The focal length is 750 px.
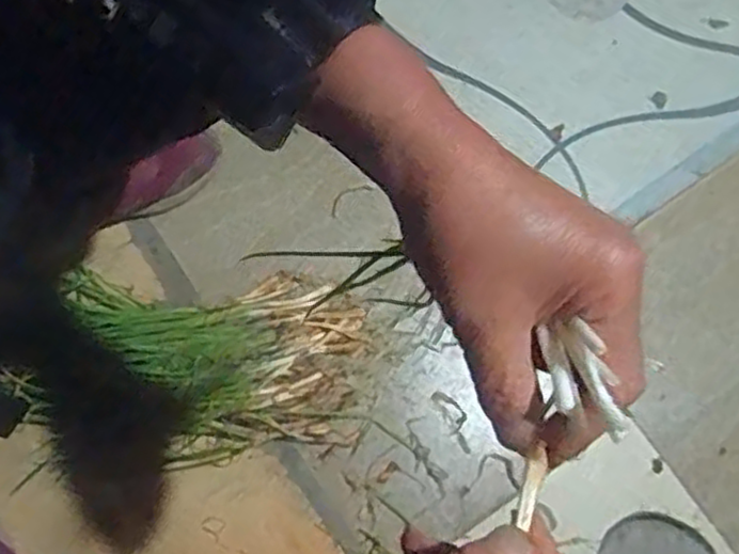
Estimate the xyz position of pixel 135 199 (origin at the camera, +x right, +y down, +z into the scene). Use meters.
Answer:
(-0.232, -0.077, 0.715)

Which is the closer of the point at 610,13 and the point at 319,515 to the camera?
the point at 319,515

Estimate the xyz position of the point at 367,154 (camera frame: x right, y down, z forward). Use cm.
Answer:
(-0.1, -4.7, 29.0)

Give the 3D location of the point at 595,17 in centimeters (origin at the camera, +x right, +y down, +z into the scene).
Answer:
(25.9, -30.2, 90.4)

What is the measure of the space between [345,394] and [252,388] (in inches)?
3.51

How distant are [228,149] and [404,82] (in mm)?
518

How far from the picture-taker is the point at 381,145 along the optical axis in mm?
282

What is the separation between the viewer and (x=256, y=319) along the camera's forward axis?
2.372 ft

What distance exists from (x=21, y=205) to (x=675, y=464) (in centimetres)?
66.3

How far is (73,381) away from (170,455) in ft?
0.398

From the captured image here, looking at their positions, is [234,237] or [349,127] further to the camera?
[234,237]

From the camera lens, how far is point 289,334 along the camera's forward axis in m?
0.716

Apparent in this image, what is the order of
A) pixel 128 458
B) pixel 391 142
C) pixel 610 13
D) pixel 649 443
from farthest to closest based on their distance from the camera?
pixel 610 13 > pixel 649 443 > pixel 128 458 > pixel 391 142

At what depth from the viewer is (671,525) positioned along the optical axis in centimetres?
77.6

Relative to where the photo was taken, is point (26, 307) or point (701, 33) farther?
point (701, 33)

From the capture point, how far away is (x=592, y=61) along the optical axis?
2.940 feet

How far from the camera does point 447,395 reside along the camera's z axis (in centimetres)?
76.0

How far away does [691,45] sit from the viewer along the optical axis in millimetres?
911

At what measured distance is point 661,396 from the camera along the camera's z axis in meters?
0.802

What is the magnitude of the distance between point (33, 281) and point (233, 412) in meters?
0.246

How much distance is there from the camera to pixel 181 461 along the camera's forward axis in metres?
0.718

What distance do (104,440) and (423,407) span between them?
317mm

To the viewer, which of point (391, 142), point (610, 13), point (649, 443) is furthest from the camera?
point (610, 13)
